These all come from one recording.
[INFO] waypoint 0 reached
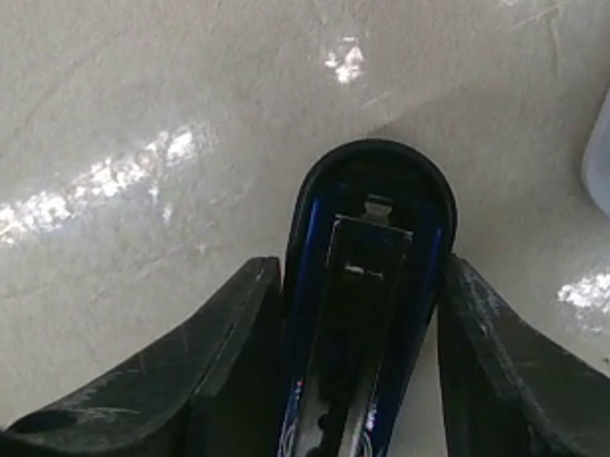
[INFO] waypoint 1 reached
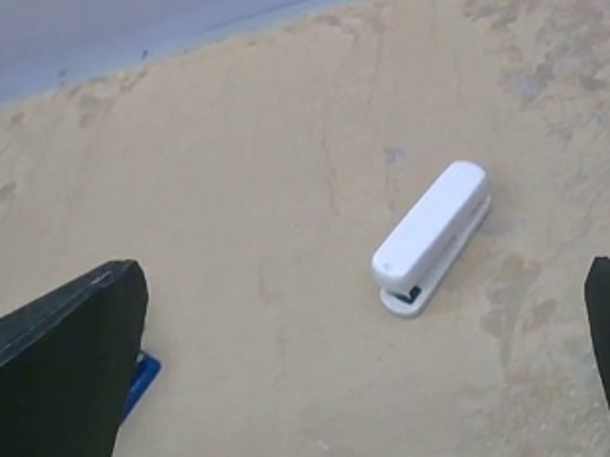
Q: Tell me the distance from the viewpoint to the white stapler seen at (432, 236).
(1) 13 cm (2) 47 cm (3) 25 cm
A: (2) 47 cm
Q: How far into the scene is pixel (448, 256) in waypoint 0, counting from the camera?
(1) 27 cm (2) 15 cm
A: (2) 15 cm
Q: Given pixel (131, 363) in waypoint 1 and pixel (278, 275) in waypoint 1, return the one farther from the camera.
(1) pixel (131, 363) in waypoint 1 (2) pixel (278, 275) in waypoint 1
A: (2) pixel (278, 275) in waypoint 1
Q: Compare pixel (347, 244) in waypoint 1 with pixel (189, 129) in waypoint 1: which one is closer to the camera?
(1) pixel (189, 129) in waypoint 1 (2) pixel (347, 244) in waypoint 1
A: (2) pixel (347, 244) in waypoint 1
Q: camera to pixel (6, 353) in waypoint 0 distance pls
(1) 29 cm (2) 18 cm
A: (2) 18 cm
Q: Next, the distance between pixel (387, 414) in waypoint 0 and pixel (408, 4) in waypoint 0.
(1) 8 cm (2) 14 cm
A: (1) 8 cm
